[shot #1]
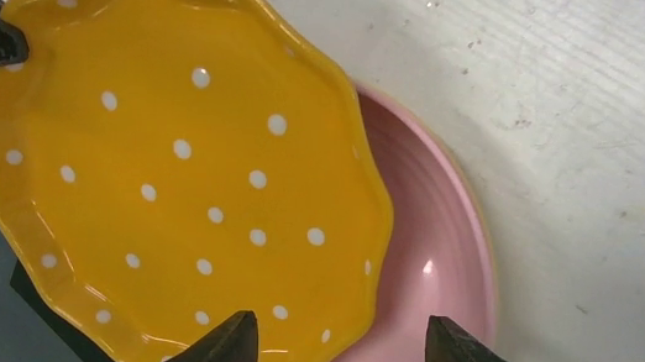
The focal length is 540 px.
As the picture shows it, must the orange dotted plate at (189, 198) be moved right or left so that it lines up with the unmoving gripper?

right

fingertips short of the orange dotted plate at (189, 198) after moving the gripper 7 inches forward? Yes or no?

no

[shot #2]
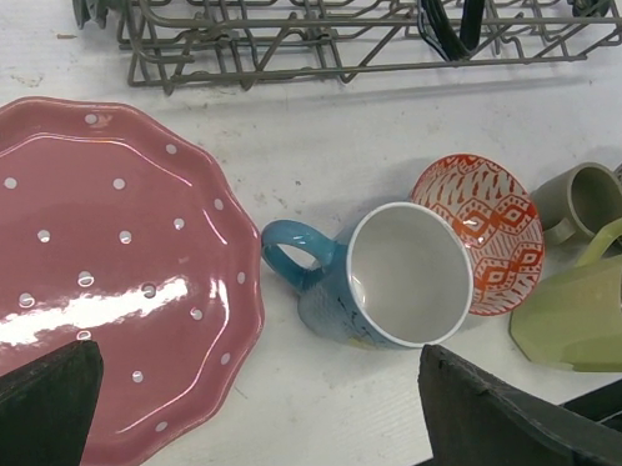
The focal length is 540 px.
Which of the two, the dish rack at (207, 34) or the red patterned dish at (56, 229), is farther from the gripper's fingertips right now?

the dish rack

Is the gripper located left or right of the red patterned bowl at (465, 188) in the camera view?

left

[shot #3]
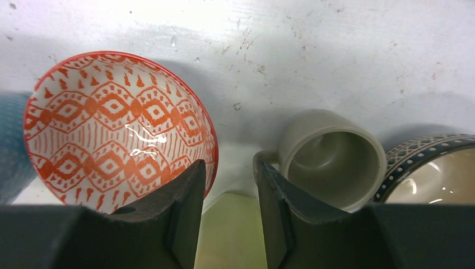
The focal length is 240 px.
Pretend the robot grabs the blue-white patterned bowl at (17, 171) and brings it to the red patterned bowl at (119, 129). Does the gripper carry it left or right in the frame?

right

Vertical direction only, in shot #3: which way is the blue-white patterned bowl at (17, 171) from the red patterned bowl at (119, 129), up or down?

down

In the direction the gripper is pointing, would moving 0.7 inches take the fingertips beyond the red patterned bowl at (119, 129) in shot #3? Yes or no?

no

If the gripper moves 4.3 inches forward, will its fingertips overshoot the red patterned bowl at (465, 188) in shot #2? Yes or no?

no

